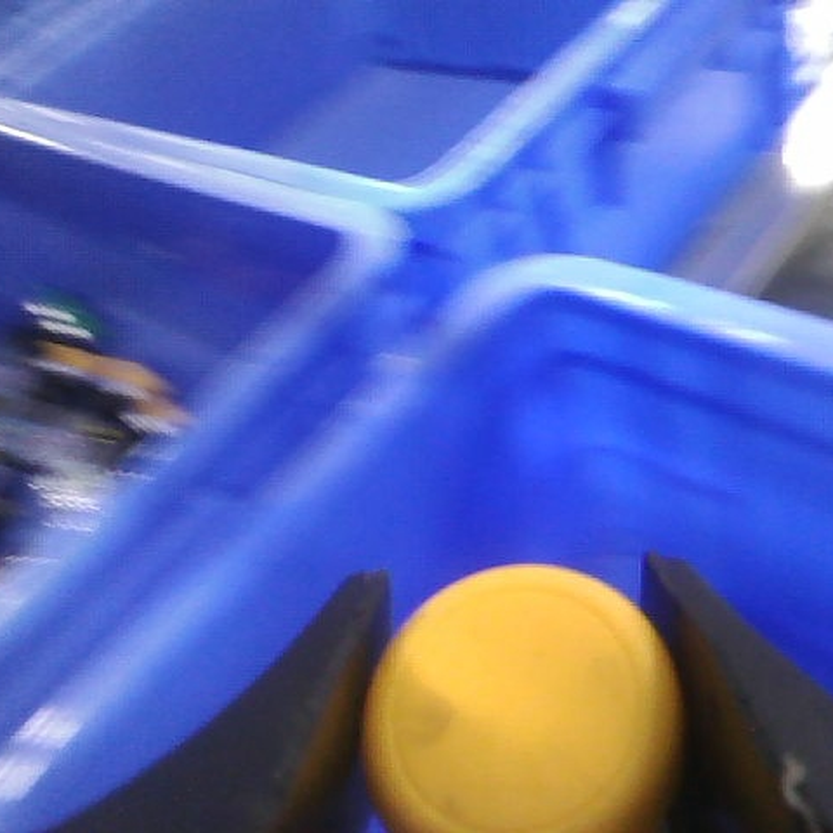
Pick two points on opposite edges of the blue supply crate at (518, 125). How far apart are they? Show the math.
Physical size ≈ 38.5 cm
Opposite edges: (61, 142), (767, 142)
Apparent size = 767 - 61 = 706 px
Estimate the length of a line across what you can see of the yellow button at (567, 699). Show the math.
Physical size ≈ 3.3 cm
Opposite edges: (368, 699), (679, 699)
Apparent size = 679 - 368 = 311 px
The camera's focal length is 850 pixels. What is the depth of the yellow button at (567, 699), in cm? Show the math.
Depth = focal length * physical size / apparent size = 850 * 3.3 / 311 = 9.0 cm
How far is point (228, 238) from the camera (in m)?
0.37
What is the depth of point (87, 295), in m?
0.54
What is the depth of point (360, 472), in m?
0.24
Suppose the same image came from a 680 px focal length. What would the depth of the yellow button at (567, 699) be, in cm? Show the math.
Depth = focal length * physical size / apparent size = 680 * 3.3 / 311 = 7.2 cm
